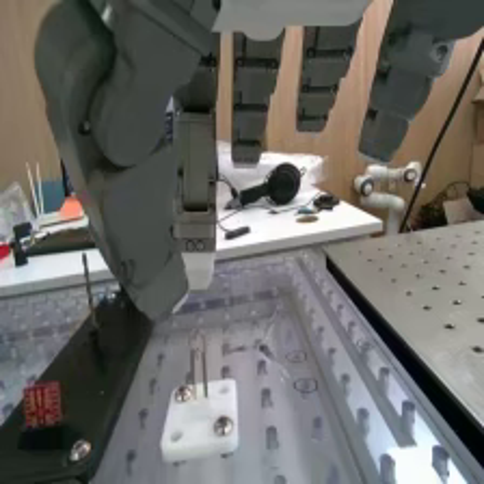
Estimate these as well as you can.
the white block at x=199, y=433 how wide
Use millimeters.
39 millimeters
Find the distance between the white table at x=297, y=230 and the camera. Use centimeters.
71.2 centimeters
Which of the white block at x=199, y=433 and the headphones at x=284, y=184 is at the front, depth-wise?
the white block
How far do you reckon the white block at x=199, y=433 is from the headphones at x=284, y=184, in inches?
33.0 inches
